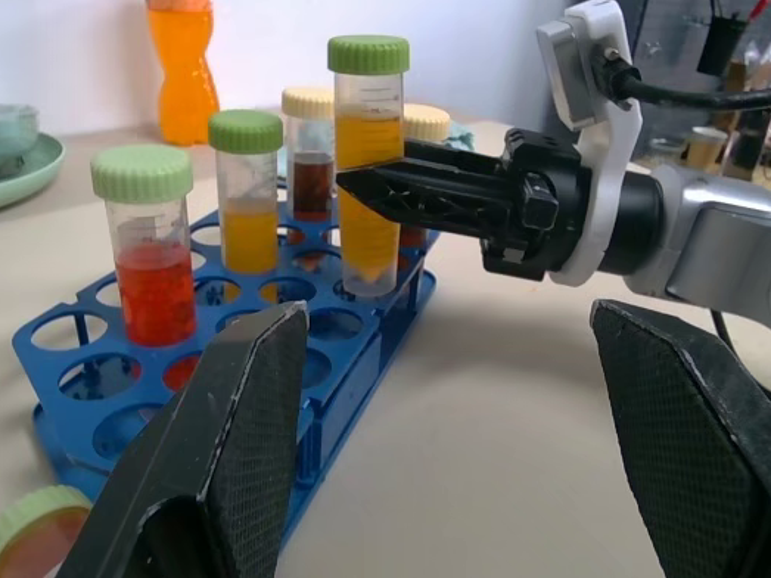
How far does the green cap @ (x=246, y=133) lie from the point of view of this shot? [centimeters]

Roughly 25.5 centimeters.

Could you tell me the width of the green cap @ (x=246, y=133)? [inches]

Roughly 1.3 inches.

